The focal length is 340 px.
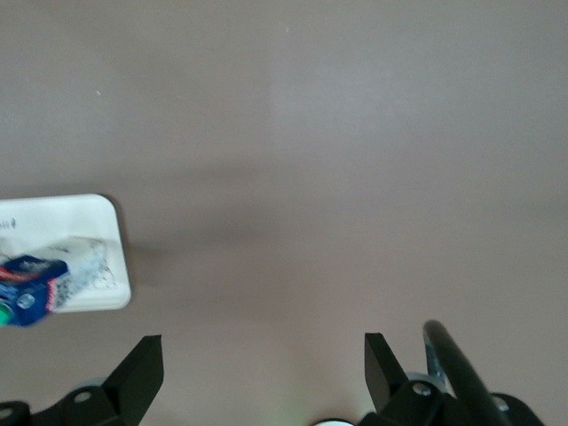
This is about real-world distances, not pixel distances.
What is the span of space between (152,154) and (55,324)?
40.2cm

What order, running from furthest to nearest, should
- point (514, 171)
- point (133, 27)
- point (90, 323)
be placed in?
point (90, 323) > point (514, 171) > point (133, 27)

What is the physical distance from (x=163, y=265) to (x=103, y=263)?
0.366 ft

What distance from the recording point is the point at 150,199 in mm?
609

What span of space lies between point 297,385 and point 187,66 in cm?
64.0

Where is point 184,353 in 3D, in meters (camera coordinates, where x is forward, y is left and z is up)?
(0.688, 0.205, -0.280)

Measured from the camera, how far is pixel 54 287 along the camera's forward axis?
49.5cm

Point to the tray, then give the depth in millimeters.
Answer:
(98, 222), 614 millimeters

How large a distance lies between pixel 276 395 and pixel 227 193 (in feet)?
1.426

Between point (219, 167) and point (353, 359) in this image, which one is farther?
point (353, 359)

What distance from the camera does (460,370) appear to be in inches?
4.44

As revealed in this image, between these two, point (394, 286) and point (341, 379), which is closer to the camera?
point (394, 286)

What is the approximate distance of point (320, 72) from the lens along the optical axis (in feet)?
1.820

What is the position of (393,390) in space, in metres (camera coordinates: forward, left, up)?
(0.114, -0.036, -0.059)

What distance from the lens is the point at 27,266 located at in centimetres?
48.7

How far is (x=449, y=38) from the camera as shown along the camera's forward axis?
1.771 feet

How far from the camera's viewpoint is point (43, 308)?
1.574 feet

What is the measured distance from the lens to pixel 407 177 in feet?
1.957
